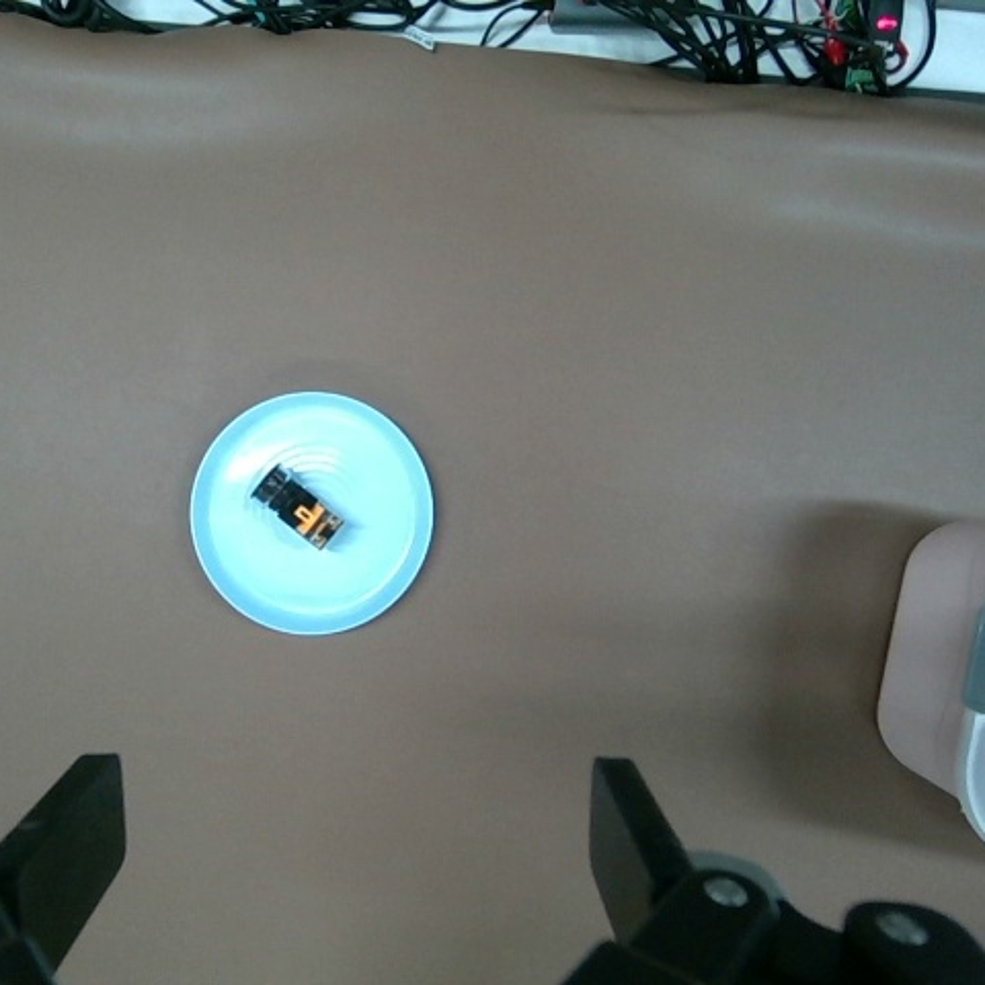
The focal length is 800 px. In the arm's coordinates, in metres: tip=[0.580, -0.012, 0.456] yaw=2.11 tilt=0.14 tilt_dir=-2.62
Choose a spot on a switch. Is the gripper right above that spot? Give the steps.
Switch: pixel (302, 511)
Spot straight below the gripper: (394, 614)
Error right in the image ~ -0.065 m
Error up in the image ~ 0.080 m
Image right, in the arm's axes = (cos(yaw), sin(yaw)) = (cos(2.11), sin(2.11)) = (-0.513, 0.858)
Image up, in the arm's axes = (-sin(yaw), cos(yaw)) = (-0.858, -0.513)
Move = error right * image right + error up * image up = -0.065 * (-0.513, 0.858) + 0.080 * (-0.858, -0.513) = (-0.035, -0.097) m
Target = tip + move = (0.580, -0.012) + (-0.035, -0.097) = (0.545, -0.109) m
Distance to move = sqrt((-0.035)**2 + (-0.097)**2) = 0.103 m
Lined up (within 0.02 m)? 0.103 >= 0.02, so no
